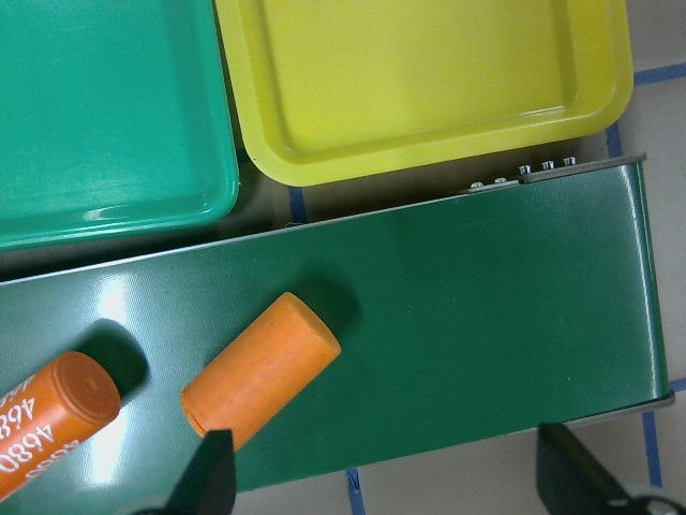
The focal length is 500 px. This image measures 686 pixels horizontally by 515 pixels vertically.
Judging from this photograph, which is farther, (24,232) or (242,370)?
(24,232)

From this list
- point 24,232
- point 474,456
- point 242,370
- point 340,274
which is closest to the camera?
point 242,370

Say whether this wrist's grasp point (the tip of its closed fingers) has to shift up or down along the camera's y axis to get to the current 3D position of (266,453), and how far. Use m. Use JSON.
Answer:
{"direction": "down", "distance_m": 0.060}

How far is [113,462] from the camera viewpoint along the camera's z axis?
0.966 feet

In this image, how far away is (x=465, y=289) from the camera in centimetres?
30.0

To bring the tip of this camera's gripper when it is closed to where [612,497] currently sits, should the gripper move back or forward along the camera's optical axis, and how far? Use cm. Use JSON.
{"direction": "back", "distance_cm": 5.0}

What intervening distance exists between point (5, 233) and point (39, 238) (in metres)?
0.024

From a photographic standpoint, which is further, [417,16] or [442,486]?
[442,486]

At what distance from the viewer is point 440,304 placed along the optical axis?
300 mm

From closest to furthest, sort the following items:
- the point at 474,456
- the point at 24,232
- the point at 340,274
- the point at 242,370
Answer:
1. the point at 242,370
2. the point at 340,274
3. the point at 24,232
4. the point at 474,456

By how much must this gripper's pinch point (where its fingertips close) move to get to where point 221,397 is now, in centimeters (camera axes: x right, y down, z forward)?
(-8.0, 1.7, 10.7)

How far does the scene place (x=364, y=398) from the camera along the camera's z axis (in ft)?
0.989

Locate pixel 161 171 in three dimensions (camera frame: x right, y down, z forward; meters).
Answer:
(-0.130, -0.057, 0.342)

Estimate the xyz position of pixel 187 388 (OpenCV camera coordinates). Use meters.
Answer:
(-0.092, 0.076, 0.281)

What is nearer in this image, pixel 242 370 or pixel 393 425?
pixel 242 370

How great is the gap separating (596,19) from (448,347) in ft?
0.791

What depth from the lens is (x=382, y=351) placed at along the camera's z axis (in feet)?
0.983

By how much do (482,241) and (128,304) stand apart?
212mm

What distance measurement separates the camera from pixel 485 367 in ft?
0.999

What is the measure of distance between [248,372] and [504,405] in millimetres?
159

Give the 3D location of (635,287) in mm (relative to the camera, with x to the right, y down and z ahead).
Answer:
(177, 20, 306)

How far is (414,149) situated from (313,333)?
14.2 cm

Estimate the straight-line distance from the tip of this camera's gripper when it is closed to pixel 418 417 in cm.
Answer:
15.4

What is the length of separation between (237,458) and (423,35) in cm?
30.4

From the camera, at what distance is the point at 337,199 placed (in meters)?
0.356

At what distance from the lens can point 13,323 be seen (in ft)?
0.931

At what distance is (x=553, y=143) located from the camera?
14.17 inches
